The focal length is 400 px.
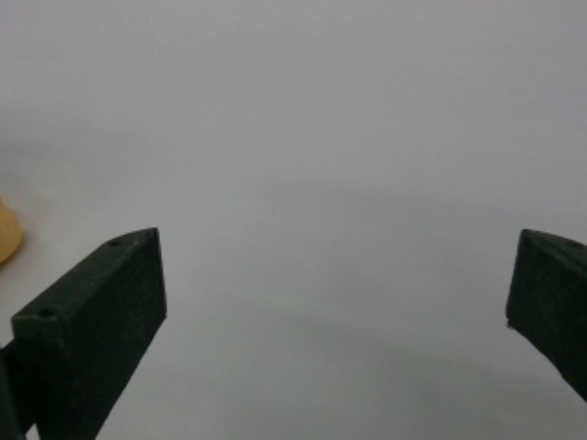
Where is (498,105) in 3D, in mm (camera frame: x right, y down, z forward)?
(104, -59, 201)

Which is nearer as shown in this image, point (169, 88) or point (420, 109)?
point (420, 109)

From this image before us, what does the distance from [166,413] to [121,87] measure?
0.20 meters

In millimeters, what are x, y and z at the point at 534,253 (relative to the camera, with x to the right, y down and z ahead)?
(52, 7, 84)

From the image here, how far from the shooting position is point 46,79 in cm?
26.3

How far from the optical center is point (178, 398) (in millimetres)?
124

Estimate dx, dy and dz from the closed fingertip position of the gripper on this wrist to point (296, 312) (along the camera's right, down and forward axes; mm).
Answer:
(-10, 26, 26)

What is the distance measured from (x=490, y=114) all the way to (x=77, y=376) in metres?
0.20

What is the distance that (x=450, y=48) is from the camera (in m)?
0.24

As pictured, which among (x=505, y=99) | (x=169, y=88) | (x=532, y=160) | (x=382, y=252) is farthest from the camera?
(x=169, y=88)

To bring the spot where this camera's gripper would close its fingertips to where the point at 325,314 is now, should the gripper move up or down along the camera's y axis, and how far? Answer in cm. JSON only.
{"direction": "down", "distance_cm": 2.6}

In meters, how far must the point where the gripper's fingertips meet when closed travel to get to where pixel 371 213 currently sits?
0.06

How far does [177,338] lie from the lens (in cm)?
13.7

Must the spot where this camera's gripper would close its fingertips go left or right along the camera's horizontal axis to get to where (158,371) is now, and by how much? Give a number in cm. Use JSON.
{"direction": "left", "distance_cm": 5.5}

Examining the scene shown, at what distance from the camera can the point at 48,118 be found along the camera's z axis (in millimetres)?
233

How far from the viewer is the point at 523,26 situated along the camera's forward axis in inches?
9.83

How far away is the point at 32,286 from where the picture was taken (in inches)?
6.17

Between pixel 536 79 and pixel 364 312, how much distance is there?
0.558ft

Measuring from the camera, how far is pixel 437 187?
0.553ft

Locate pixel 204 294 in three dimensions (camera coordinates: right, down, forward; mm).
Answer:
(-33, 27, 147)

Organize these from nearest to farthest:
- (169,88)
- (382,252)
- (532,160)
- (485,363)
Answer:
(485,363) → (382,252) → (532,160) → (169,88)

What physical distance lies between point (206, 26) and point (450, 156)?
208 mm

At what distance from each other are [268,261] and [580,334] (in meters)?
0.10

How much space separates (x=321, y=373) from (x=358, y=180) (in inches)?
3.37

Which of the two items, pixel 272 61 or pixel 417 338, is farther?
pixel 272 61

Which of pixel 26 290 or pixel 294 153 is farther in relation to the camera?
pixel 294 153

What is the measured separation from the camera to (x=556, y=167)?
0.17 m
